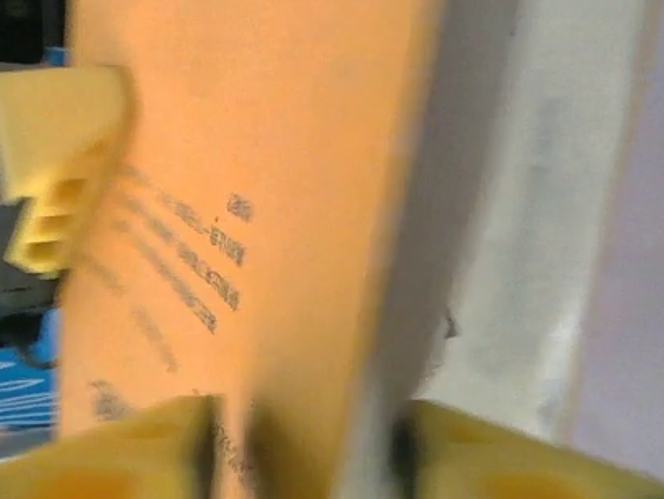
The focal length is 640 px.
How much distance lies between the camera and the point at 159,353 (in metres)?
0.129

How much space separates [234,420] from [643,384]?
301 mm

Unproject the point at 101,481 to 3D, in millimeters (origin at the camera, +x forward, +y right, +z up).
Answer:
(71, -26, -26)

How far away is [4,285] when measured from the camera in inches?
6.61

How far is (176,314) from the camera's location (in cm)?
12.2

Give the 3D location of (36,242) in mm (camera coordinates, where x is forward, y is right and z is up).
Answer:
(167, -80, 2)

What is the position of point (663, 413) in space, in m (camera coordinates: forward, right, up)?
(0.333, 0.165, -0.081)

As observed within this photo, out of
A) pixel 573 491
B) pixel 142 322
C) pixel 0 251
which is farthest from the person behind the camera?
pixel 0 251

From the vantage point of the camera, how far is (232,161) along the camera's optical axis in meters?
0.103

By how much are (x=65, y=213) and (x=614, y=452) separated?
0.322 metres

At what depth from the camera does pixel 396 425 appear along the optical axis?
0.282 feet

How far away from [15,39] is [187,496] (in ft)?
0.650

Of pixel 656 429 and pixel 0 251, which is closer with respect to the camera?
pixel 0 251

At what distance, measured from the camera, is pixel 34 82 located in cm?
14.4

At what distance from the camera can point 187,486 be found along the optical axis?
6.8 cm

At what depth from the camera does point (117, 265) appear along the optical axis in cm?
15.0

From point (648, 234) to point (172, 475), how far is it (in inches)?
12.69

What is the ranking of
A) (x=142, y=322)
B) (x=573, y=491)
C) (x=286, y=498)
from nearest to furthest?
(x=573, y=491) < (x=286, y=498) < (x=142, y=322)

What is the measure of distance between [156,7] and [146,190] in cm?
3.9

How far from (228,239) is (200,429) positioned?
3.4cm

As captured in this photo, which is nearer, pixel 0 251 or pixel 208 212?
pixel 208 212

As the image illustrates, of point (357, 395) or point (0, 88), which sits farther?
point (0, 88)

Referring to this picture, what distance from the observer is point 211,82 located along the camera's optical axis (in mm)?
108
